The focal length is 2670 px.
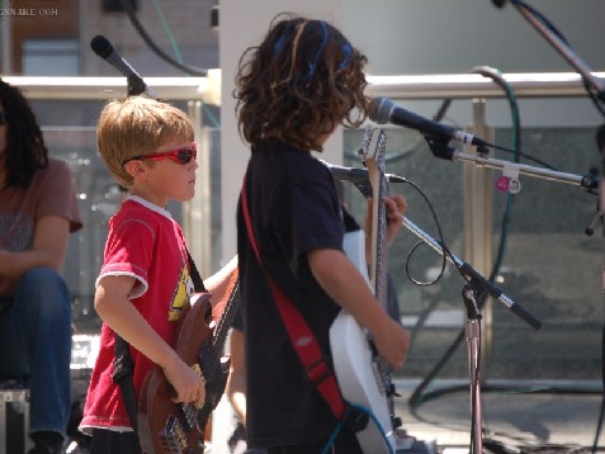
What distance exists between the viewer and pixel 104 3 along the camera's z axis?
1250 inches

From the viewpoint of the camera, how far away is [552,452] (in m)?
9.79

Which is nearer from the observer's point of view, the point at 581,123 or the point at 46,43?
the point at 581,123

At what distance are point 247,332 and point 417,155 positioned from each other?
5659 mm

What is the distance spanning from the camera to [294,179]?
539cm

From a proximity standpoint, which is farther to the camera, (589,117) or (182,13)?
(182,13)

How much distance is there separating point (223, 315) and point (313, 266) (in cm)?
188

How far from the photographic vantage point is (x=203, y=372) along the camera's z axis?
6791 mm

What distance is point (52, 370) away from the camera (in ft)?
29.8

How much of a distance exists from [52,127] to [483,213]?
6.07 ft

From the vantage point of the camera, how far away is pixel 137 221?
6712mm

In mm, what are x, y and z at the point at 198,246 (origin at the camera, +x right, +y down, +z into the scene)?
(-433, 82, 11114)

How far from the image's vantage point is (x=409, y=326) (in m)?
11.3

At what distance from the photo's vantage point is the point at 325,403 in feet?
17.8

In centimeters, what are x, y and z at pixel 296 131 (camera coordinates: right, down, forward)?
(-1, -20, 551)

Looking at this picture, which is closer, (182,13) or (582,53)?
(582,53)

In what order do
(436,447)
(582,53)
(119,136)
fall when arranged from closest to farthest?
(119,136) < (436,447) < (582,53)

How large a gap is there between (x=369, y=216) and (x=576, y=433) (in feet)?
15.2

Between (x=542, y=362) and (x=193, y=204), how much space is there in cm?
165

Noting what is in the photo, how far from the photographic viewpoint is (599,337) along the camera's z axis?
11394 mm

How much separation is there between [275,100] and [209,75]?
17.9ft

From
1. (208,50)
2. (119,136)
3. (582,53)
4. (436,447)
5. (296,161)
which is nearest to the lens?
(296,161)

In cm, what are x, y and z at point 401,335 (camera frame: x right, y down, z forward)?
(20, 22, 537)
